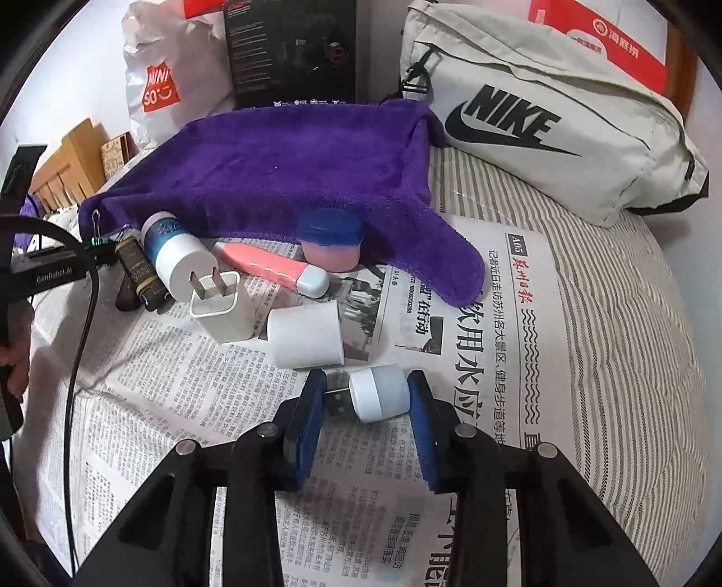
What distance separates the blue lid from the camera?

I'd estimate 0.142 metres.

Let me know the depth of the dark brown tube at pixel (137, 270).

About 0.145 metres from the camera.

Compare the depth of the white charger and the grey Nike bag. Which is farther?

The grey Nike bag lies farther out.

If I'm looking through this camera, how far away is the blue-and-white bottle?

The blue-and-white bottle sits about 0.133 metres away.

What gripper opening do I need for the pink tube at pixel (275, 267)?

Just about 0.017 metres.

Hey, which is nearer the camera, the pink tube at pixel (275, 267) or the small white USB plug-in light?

The small white USB plug-in light, it seems.

